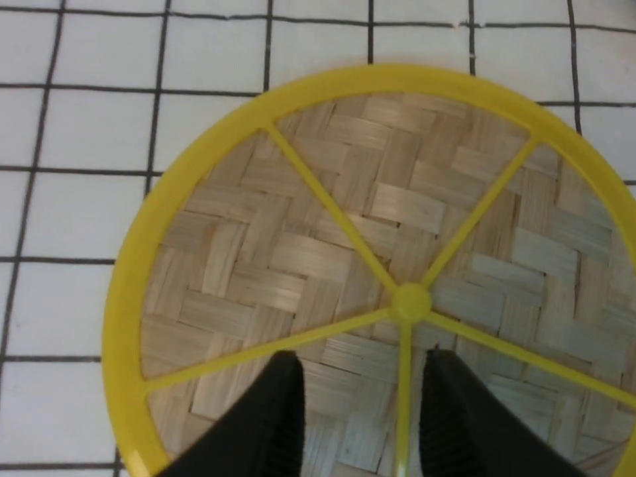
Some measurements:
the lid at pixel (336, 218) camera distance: 22.2 cm.
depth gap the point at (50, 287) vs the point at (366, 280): 3.3 cm.
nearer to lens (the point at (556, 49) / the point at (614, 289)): The point at (614, 289).
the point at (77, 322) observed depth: 24.2 cm.
